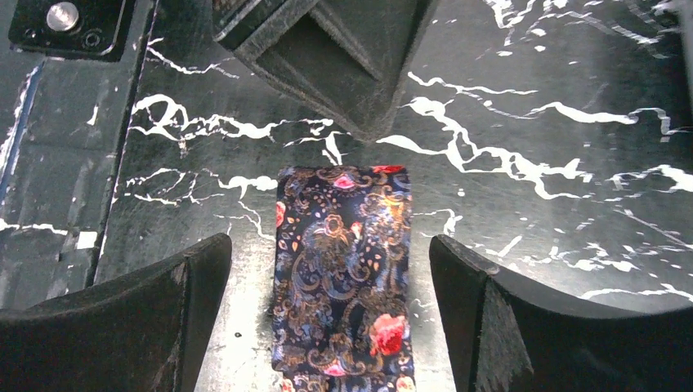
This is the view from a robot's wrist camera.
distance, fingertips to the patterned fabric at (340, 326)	41mm
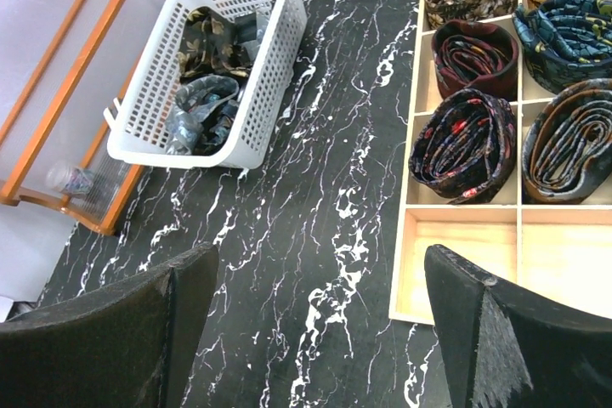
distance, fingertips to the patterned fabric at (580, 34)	364mm
